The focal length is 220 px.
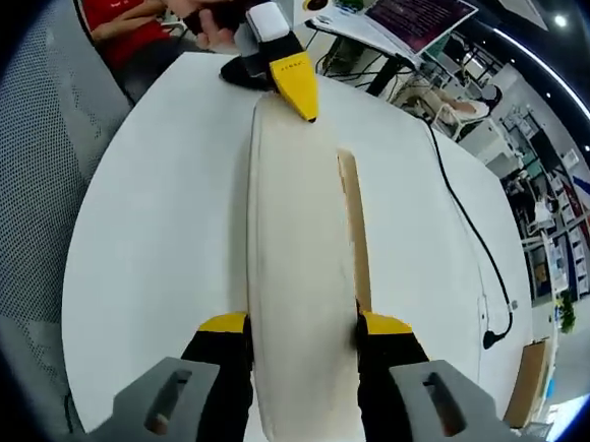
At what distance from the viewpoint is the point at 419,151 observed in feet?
1.188

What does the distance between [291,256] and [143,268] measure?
132 millimetres

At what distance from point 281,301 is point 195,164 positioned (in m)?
0.169

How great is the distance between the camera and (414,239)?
0.831 ft

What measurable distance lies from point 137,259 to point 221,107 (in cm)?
21.1

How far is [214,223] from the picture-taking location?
18.2cm

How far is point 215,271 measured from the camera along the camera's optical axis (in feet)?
0.543

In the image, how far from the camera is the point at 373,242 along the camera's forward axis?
0.228 metres

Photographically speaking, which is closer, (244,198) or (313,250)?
(313,250)

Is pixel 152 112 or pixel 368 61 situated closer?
pixel 152 112

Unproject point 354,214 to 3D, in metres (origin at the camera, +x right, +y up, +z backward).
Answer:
(0.061, 0.006, -0.215)

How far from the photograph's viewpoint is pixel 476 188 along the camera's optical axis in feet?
1.398

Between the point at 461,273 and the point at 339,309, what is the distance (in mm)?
295

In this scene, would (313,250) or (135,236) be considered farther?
(135,236)

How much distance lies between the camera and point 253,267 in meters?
0.105

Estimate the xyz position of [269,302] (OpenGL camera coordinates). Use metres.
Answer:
(-0.013, -0.039, -0.098)

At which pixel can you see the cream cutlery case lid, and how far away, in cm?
(300, 287), 10.3 cm

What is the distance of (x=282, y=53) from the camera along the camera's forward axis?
10.8 cm
